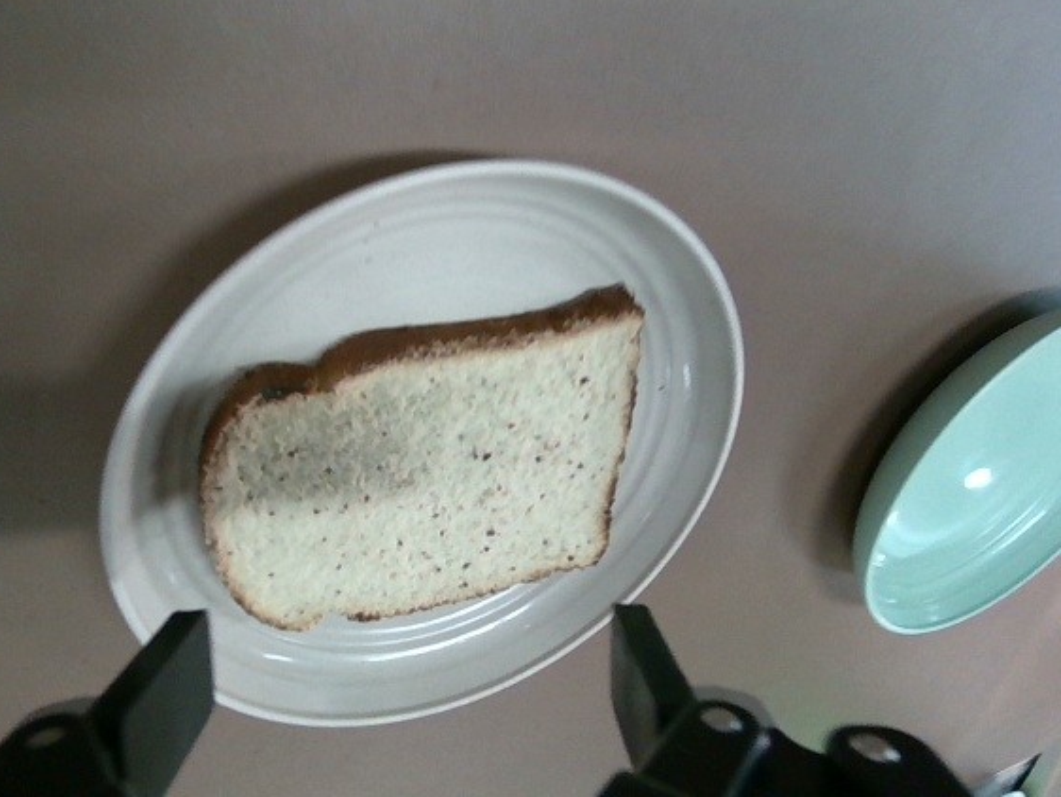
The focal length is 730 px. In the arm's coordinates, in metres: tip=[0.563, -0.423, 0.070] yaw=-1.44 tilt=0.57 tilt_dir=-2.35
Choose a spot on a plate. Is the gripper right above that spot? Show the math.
Plate: at (476, 238)
Spot straight below the gripper: (348, 467)
Gap right in the image ~ 0.046 m
Gap up in the image ~ 0.058 m
Image right, in the arm's axes = (cos(yaw), sin(yaw)) = (cos(-1.44), sin(-1.44)) = (0.130, -0.991)
Image up, in the arm's axes = (-sin(yaw), cos(yaw)) = (0.991, 0.130)
Move = gap right * image right + gap up * image up = 0.046 * (0.130, -0.991) + 0.058 * (0.991, 0.130) = (0.063, -0.038) m
New position = tip + move = (0.563, -0.423) + (0.063, -0.038) = (0.626, -0.461) m
Distance to move = sqrt(0.063**2 + (-0.038)**2) = 0.074 m
Lined up (within 0.02 m)? 0.074 >= 0.02, so no
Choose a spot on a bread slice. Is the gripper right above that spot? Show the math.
Bread slice: at (429, 467)
Spot straight below the gripper: (348, 467)
Gap right in the image ~ 0.025 m
Gap up in the image ~ -0.008 m
Image right, in the arm's axes = (cos(yaw), sin(yaw)) = (cos(-1.44), sin(-1.44)) = (0.130, -0.991)
Image up, in the arm's axes = (-sin(yaw), cos(yaw)) = (0.991, 0.130)
Move = gap right * image right + gap up * image up = 0.025 * (0.130, -0.991) + (-0.008) * (0.991, 0.130) = (-0.005, -0.026) m
New position = tip + move = (0.563, -0.423) + (-0.005, -0.026) = (0.558, -0.449) m
Distance to move = sqrt((-0.005)**2 + (-0.026)**2) = 0.026 m
Lined up (within 0.02 m)? 0.026 >= 0.02, so no
